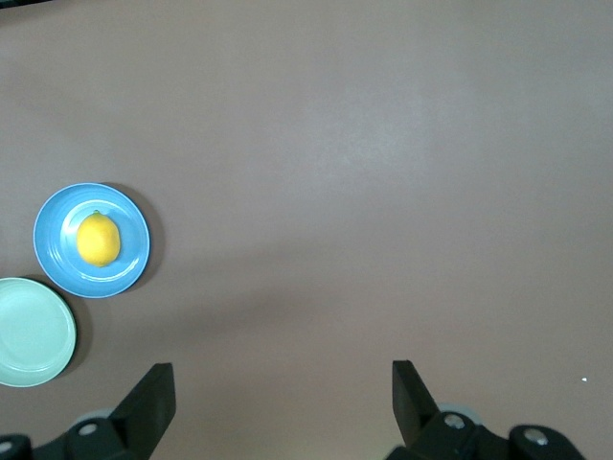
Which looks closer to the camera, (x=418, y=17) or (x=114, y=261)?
(x=418, y=17)

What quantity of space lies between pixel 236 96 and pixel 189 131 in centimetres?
9.9

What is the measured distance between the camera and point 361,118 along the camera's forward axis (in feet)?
2.033

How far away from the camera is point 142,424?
119mm

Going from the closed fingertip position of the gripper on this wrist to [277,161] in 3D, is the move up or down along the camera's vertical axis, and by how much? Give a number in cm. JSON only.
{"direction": "up", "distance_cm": 17.9}

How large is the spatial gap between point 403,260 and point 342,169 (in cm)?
19.0

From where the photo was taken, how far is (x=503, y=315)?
654mm

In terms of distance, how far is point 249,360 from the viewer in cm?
66.9

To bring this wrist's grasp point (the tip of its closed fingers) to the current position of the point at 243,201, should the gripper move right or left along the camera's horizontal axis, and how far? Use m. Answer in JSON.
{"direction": "left", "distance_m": 0.101}

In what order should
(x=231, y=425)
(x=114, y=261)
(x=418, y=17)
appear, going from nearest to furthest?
(x=418, y=17) < (x=114, y=261) < (x=231, y=425)

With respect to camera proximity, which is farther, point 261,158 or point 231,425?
point 231,425

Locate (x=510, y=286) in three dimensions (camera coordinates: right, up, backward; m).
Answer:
(0.356, -0.096, -0.648)

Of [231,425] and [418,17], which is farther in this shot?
[231,425]

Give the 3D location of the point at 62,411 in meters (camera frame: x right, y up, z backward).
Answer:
(-0.459, -0.336, -0.685)

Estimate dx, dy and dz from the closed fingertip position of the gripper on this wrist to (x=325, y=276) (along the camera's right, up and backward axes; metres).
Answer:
(0.040, -0.019, -0.486)

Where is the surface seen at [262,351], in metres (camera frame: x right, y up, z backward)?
(-0.082, -0.215, -0.666)

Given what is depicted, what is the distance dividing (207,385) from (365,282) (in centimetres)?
34.5

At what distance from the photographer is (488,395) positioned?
0.670 meters

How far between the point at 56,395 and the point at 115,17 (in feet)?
2.226

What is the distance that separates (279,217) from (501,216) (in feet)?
1.255

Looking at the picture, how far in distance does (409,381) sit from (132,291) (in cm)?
63.7

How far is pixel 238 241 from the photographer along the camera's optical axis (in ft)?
2.119

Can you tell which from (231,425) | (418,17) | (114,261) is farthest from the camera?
(231,425)

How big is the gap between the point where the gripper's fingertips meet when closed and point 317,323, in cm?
50.7

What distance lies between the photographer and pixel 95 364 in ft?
2.211

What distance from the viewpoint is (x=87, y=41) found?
0.611 metres

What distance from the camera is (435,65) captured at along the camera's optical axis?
0.608 m
